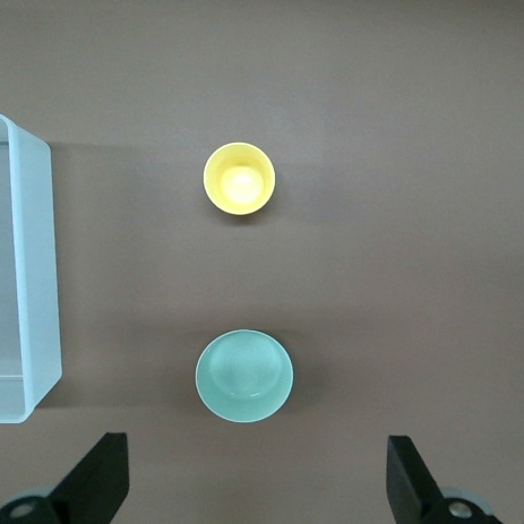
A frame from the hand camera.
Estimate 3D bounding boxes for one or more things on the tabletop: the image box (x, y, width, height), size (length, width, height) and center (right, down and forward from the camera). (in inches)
- yellow cup: [204, 143, 71, 72], [3.2, 3.2, 1.6], [-1.0, -3.9, 21.2] in
- teal bowl: [196, 329, 97, 94], [4.7, 4.3, 1.1], [-0.9, 5.8, 22.4] in

